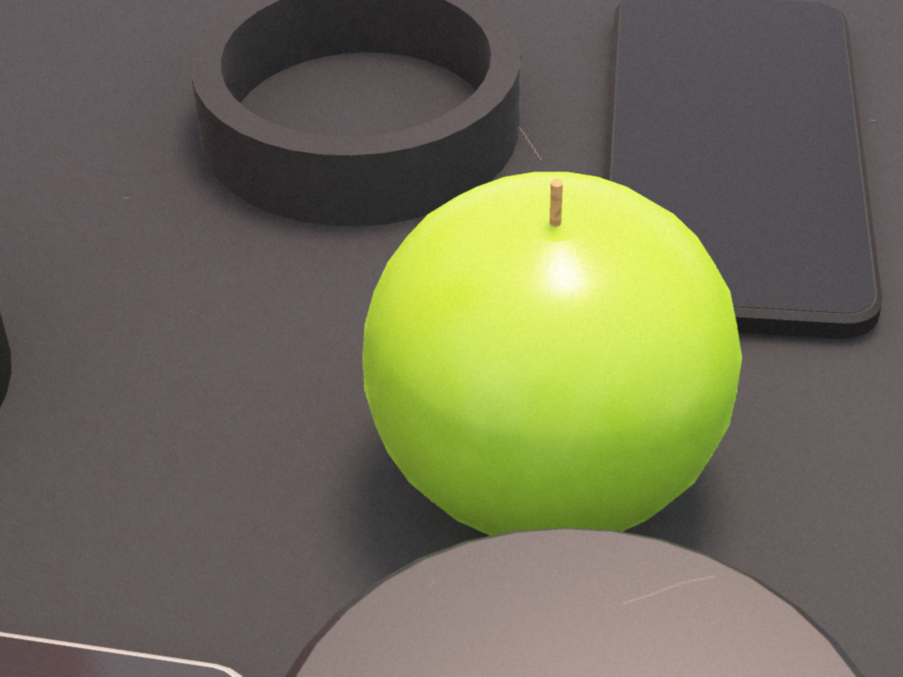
Question: Say the depth of the phone at (752, 152). (in centimetres)
Answer: 46.3 cm

Question: How much extra depth does point (742, 310) have over point (732, 364) (centimetres)?
Answer: 7.1 cm

Question: Depth of point (750, 493) from the viewer (centimetres)?
Answer: 38.3 cm

Question: Tell me the distance from the camera to point (484, 262). (in centimetres)
Answer: 33.2 cm

Question: Is point (506, 162) less than 20 cm away from where the picture was taken? True or false?
Answer: False

Question: Check: point (819, 271) nearer than 60 cm to camera? True or false?
Answer: True

Question: depth from camera for point (298, 61)
(in centimetres)
Answer: 51.1 cm

Question: What is the true 3D distance from point (742, 310) to the phone at (752, 152) (centimetres)?
Answer: 6.5 cm

